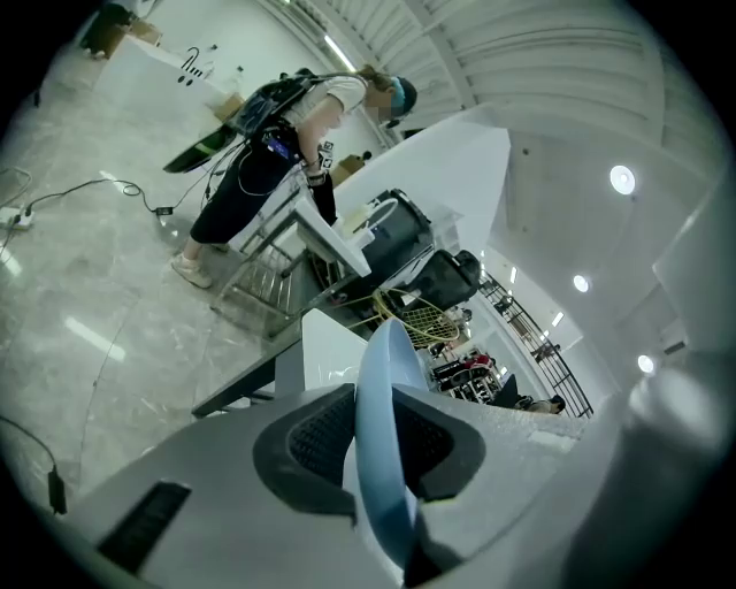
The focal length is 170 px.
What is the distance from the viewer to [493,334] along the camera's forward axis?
427.1 cm

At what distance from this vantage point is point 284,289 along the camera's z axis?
1110 millimetres

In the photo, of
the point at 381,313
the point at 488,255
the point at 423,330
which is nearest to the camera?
the point at 381,313

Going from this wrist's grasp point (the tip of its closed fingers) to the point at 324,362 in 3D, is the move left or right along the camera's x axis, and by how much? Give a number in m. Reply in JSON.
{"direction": "left", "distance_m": 0.067}

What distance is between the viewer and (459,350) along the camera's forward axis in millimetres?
4514

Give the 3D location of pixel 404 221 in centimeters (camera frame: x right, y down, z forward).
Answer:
(29.5, -58.0, 126.2)

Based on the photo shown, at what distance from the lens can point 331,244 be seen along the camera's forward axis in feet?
2.367

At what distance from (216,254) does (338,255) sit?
3.225ft

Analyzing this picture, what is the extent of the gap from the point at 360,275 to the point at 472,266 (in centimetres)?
83.6

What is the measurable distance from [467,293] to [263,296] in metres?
1.284

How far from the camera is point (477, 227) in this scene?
2.788m

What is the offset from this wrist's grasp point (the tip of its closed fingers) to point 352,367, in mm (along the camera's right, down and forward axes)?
(-31, 68, 172)

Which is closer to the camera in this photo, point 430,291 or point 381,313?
point 381,313

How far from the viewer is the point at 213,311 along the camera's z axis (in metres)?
0.796

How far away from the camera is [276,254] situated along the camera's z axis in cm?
135.8

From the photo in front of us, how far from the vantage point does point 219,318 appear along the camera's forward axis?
808 millimetres

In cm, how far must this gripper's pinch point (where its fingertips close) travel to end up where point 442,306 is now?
120.3

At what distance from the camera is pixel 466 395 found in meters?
4.123

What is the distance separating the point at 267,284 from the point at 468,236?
331.7cm

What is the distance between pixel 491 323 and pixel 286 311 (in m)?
5.434

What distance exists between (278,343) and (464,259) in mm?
1381

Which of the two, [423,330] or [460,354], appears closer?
[423,330]

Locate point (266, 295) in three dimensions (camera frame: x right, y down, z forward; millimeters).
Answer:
(-587, -7, 937)

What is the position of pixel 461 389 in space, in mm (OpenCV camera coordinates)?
(2742, 2678, 4252)

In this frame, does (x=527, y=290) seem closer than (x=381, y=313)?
No

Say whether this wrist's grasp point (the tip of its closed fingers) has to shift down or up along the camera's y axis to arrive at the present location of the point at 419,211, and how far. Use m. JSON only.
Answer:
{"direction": "up", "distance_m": 0.698}

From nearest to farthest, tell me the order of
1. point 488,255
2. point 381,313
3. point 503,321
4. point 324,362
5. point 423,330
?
point 324,362 < point 381,313 < point 423,330 < point 503,321 < point 488,255
